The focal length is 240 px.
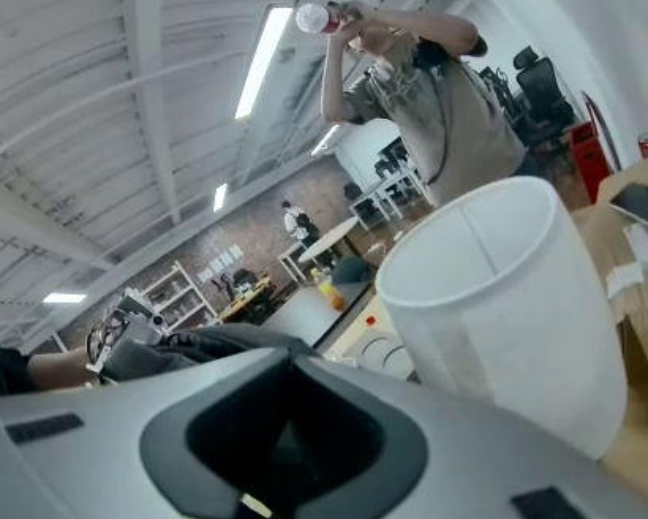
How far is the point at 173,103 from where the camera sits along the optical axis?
6.259 ft

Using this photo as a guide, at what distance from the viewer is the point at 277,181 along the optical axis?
5157mm

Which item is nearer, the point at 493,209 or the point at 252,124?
the point at 493,209

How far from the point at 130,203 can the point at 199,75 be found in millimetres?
2364

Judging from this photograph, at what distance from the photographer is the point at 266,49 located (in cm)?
137.6

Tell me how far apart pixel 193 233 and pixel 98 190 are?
2234mm

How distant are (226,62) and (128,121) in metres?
1.23

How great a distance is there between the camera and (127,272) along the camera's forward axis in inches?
146.08

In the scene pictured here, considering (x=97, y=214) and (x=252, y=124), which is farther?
(x=252, y=124)

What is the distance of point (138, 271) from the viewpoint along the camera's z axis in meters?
3.81

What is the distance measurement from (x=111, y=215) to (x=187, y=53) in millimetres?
2801

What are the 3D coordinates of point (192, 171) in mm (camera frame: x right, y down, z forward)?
(-2315, -1521, 3603)

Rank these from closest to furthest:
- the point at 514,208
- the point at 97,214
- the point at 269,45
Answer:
the point at 514,208 < the point at 269,45 < the point at 97,214

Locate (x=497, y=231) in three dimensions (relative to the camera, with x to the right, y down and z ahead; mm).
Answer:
(120, -16, 149)

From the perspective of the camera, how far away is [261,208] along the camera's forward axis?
16.245 feet

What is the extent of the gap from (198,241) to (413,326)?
5002 mm

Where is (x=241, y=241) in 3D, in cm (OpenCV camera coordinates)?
(-172.4, -36.0, 474.7)

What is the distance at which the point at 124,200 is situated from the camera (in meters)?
2.75

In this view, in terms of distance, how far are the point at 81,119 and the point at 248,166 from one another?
10.630ft

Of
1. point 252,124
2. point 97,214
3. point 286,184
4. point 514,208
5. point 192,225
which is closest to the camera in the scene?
point 514,208

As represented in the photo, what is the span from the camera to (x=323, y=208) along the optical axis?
17.878ft

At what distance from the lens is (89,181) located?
1.87 meters

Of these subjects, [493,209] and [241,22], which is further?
[241,22]
